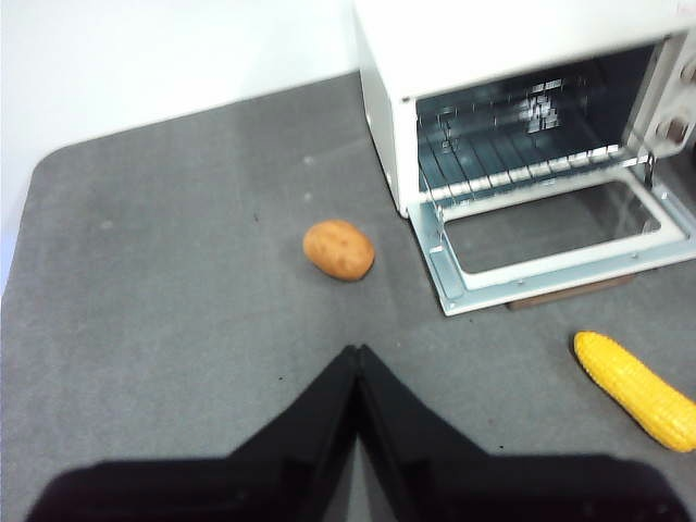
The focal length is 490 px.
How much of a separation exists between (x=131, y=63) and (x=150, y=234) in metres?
0.279

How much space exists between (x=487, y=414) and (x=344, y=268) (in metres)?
0.216

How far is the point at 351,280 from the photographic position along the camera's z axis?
1.952ft

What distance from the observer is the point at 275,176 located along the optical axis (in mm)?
722

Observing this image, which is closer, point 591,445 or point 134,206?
point 591,445

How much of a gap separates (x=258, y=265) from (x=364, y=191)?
0.586 ft

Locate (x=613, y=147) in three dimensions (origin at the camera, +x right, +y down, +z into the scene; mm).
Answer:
(310, -138, 597)

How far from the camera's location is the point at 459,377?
50.9 cm

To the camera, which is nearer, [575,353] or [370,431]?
[370,431]

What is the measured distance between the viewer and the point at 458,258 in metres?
0.595

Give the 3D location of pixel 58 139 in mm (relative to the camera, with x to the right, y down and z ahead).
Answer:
(-494, -203, 822)

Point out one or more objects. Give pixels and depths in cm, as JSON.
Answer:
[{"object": "potato", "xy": [338, 248], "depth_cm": 56.1}, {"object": "oven", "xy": [522, 143], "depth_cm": 64.9}]

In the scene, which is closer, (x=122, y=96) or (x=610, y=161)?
(x=610, y=161)

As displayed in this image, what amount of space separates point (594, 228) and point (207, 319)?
47.6 centimetres

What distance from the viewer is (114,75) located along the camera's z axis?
0.763 metres

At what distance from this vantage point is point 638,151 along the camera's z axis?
594 millimetres

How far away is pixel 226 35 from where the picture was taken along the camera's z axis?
0.756 m

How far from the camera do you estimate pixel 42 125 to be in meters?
0.796
